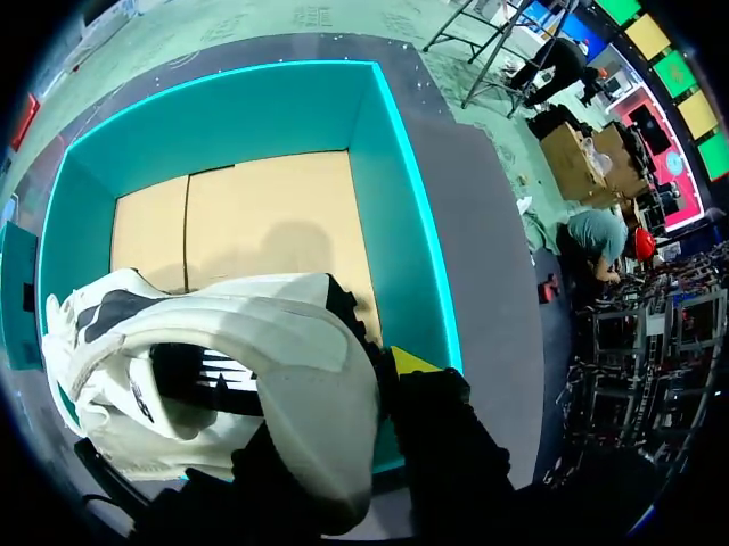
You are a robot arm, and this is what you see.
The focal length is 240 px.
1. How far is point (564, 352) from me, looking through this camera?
50.1in
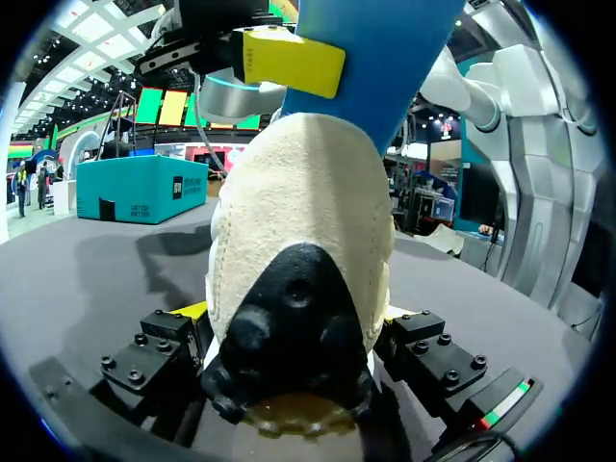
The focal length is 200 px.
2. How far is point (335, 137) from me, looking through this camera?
2.6in
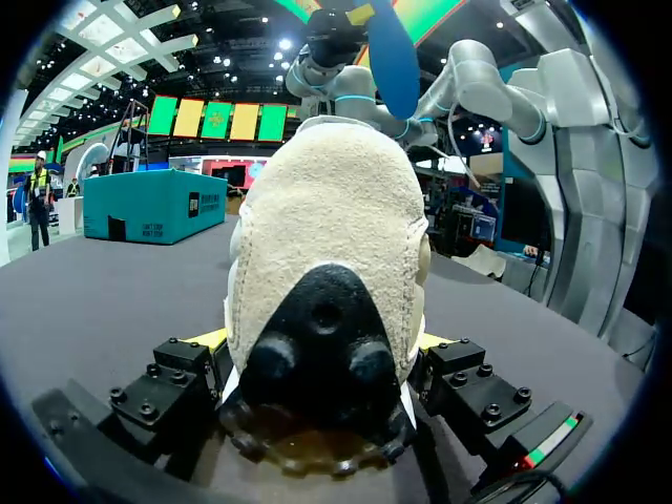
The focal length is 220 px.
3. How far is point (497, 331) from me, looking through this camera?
6.6in
